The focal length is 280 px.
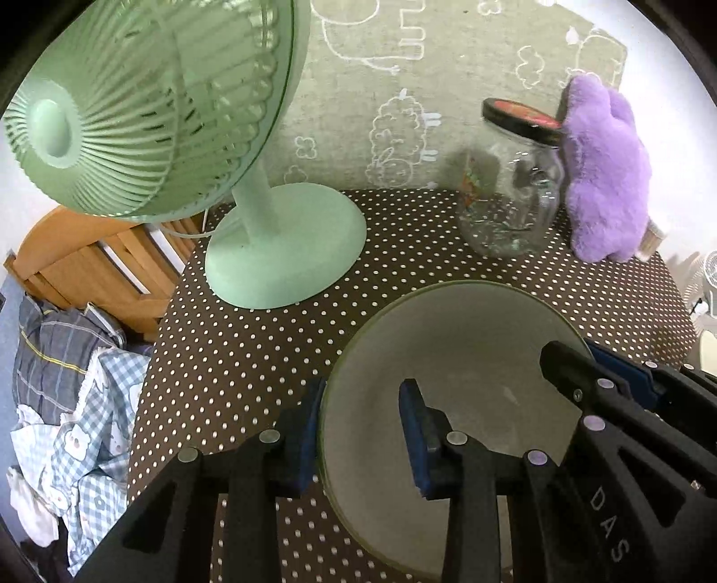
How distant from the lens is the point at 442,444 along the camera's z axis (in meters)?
0.072

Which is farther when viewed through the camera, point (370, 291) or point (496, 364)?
point (370, 291)

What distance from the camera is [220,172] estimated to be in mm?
108

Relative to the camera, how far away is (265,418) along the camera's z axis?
0.177 metres

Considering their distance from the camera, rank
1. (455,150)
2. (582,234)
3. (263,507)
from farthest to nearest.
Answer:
(455,150) > (582,234) > (263,507)

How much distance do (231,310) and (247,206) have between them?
0.093m

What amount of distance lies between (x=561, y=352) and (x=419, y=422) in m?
0.075

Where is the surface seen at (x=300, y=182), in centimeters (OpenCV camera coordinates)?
(-7.0, -15.1, 29.2)

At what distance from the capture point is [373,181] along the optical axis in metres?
0.312

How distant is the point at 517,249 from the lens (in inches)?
8.70

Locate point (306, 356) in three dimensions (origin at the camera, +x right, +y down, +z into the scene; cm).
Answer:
(-4.1, 3.3, 20.2)

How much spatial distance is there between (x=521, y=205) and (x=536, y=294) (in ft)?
0.286

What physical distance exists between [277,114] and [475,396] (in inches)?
6.31

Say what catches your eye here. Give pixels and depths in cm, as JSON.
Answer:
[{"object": "jar", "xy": [511, 197], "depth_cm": 17.3}, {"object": "grey bowl", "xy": [471, 358], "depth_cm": 12.7}]

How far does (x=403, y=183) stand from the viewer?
0.312 metres

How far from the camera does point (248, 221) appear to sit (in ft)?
0.740

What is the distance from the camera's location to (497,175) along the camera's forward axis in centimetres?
17.0

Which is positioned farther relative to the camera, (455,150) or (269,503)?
(455,150)
